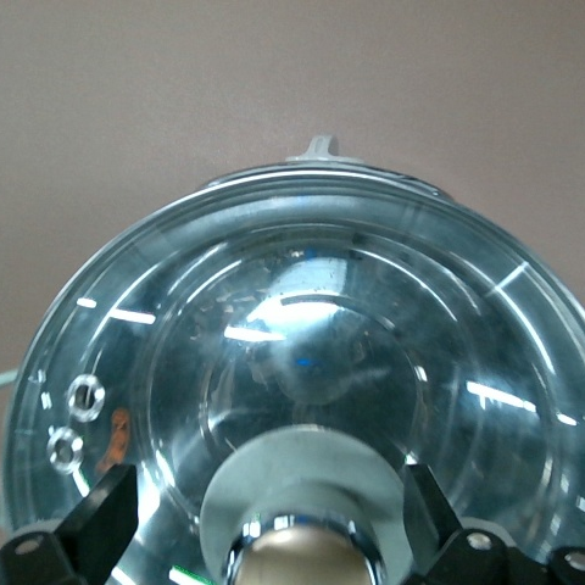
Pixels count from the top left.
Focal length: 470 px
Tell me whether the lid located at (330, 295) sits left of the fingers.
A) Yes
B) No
B
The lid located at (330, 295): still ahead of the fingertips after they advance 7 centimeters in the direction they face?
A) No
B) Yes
A
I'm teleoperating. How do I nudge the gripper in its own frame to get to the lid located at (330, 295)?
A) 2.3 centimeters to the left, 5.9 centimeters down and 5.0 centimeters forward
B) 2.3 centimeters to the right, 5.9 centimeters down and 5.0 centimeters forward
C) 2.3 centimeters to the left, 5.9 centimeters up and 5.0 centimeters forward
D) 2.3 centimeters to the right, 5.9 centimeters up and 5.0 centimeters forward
D
